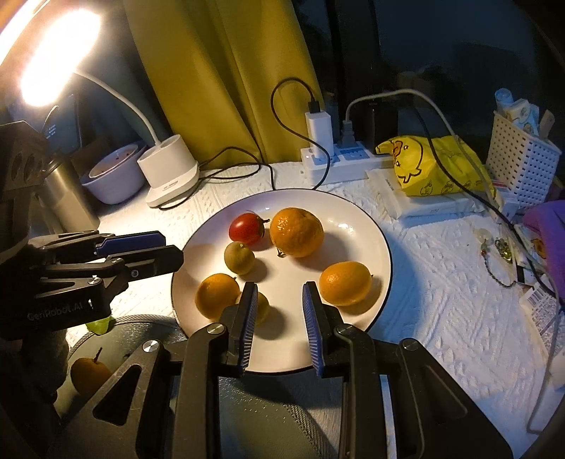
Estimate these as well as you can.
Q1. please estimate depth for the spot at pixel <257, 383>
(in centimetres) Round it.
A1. approximately 12 centimeters

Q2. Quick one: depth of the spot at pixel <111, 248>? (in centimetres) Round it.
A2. approximately 13 centimeters

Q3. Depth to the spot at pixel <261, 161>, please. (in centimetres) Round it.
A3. approximately 35 centimeters

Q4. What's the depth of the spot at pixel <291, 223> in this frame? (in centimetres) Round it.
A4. approximately 17 centimeters

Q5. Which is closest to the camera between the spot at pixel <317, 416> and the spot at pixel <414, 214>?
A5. the spot at pixel <317, 416>

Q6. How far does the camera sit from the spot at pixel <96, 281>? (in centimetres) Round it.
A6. approximately 8 centimeters

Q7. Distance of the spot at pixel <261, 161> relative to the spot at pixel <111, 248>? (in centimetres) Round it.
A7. approximately 28 centimeters

